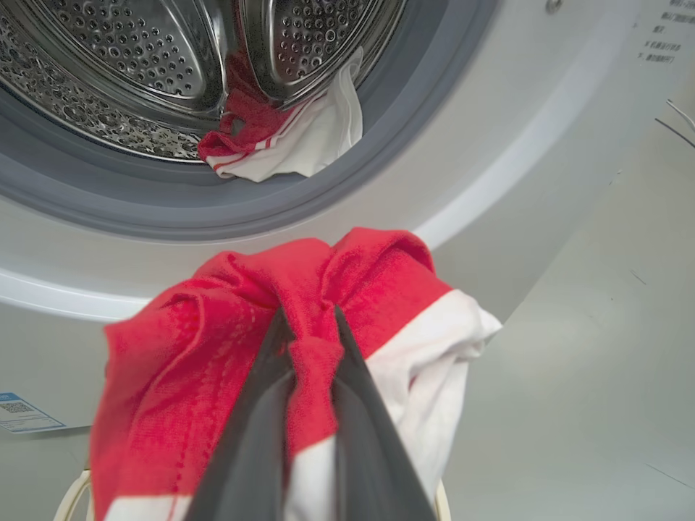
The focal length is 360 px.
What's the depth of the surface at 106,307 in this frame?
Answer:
Around 10.4 in
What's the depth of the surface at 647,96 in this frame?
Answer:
Around 9.0 in
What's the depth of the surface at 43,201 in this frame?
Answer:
Around 8.4 in
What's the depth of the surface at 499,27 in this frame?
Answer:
Around 7.9 in
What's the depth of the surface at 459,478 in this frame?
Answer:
Around 18.5 in
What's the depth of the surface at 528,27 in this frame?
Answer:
Around 7.9 in
